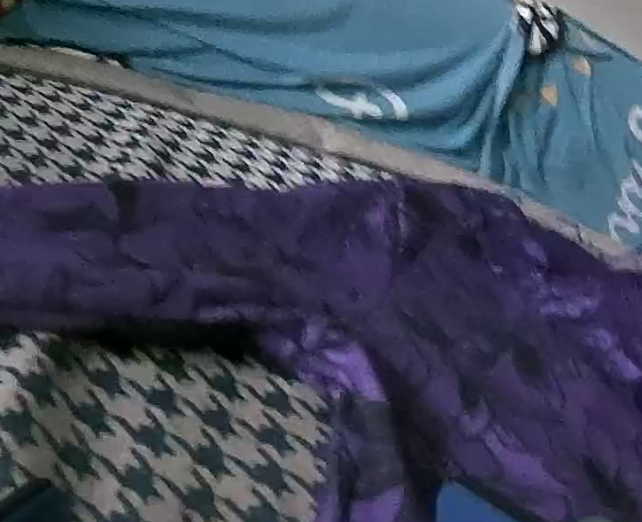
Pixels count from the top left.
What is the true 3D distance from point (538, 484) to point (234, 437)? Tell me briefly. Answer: Straight line: 138 mm.
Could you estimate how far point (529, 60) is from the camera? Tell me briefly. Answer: The depth is 538 mm.
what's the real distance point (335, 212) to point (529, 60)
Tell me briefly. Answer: About 265 mm apart.
